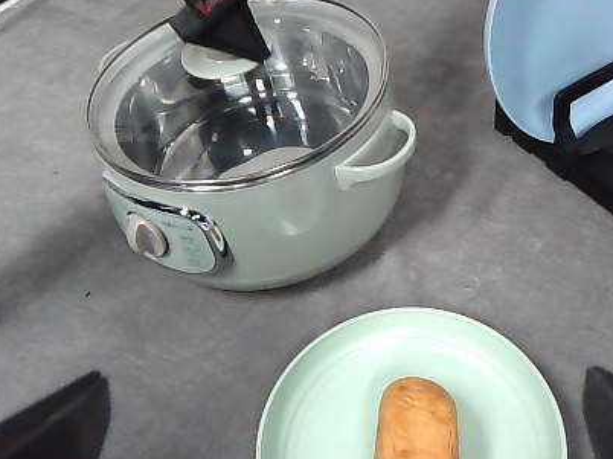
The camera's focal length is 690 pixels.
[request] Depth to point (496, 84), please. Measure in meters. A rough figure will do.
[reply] roughly 0.56 meters
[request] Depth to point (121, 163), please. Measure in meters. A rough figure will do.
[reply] roughly 0.51 meters
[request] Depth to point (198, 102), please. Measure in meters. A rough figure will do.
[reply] roughly 0.61 meters
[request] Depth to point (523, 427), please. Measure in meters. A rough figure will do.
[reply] roughly 0.45 meters
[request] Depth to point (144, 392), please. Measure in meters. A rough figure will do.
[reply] roughly 0.54 meters
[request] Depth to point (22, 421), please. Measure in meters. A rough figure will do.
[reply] roughly 0.10 meters
